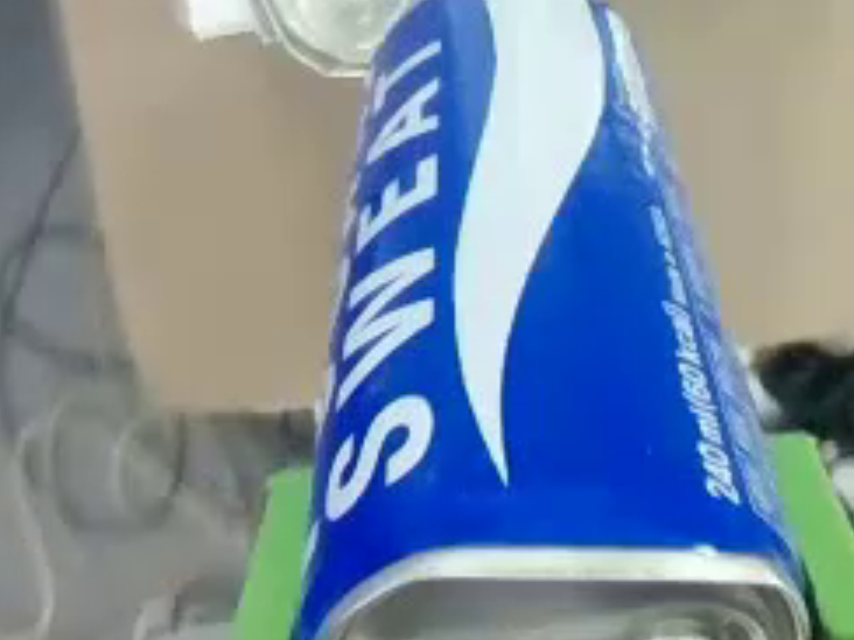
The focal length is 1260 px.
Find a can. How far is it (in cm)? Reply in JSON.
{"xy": [554, 610], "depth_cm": 10.6}
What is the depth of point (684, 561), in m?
0.104
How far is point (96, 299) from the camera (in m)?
1.412
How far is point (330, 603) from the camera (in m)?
0.108
